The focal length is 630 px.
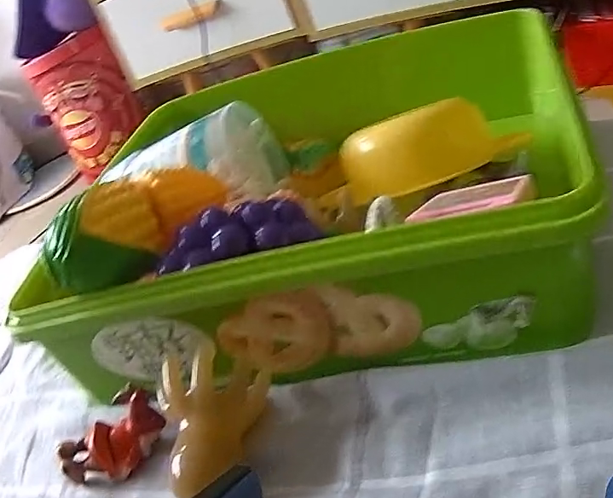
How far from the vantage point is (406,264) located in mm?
189

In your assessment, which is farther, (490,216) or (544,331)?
(544,331)

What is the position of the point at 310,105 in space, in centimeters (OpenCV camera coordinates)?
(0.1, -8.6, 37.8)

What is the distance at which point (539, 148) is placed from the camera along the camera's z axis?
278mm

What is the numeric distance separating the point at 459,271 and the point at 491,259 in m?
0.011

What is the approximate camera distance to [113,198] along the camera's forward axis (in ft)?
0.761

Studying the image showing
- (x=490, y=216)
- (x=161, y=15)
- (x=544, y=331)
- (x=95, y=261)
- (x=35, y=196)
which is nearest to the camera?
(x=490, y=216)

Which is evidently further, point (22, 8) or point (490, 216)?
point (22, 8)

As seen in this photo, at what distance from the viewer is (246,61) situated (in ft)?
3.870

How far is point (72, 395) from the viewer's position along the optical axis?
11.89 inches

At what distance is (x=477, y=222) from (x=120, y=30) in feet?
3.669

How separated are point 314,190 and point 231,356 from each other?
0.411 ft

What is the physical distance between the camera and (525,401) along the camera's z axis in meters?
0.196

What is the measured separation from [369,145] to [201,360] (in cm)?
12.1

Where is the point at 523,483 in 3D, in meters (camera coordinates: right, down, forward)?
(0.064, 0.070, 0.173)

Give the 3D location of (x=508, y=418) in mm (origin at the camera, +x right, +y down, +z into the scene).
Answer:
(65, 55, 193)

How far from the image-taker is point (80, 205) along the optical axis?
0.226 meters

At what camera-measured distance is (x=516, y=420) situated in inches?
7.53

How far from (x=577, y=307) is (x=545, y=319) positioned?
1.2cm

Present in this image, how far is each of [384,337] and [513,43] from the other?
201 millimetres

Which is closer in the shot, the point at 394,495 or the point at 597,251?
the point at 394,495

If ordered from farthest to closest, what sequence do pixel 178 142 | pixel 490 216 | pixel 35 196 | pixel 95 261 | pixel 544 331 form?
1. pixel 35 196
2. pixel 178 142
3. pixel 95 261
4. pixel 544 331
5. pixel 490 216

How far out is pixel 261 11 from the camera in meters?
1.052
